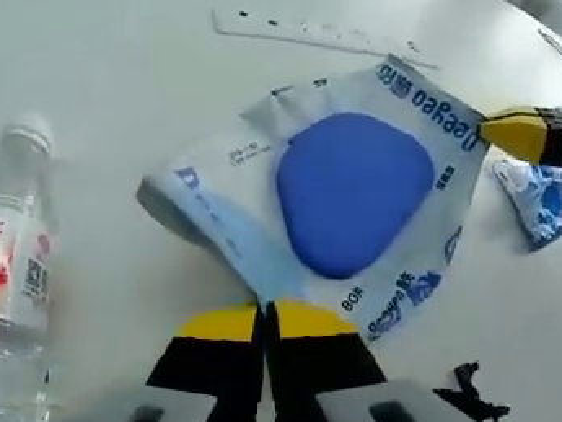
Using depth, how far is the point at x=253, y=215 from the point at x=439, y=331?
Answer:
Roughly 16.6 cm in a straight line.
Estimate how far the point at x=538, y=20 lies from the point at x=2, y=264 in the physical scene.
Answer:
~284.3 cm
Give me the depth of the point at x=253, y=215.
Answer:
I'd estimate 13.5 cm.
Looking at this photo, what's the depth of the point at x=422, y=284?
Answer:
15.4 cm, roughly.
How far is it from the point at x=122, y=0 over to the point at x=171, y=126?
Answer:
I'd say 18.1 cm.
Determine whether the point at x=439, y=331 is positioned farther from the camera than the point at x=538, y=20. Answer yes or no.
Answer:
no
